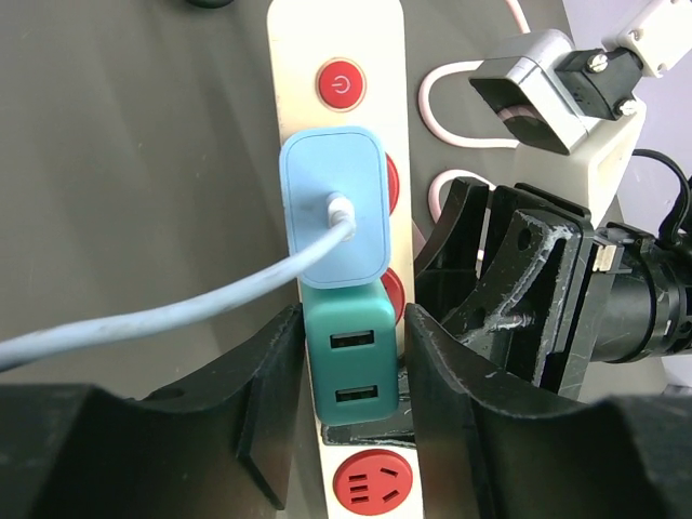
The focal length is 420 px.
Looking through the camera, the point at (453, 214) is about twenty centimetres away.
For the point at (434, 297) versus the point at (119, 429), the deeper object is the point at (434, 297).
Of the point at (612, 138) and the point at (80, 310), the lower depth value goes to the point at (612, 138).
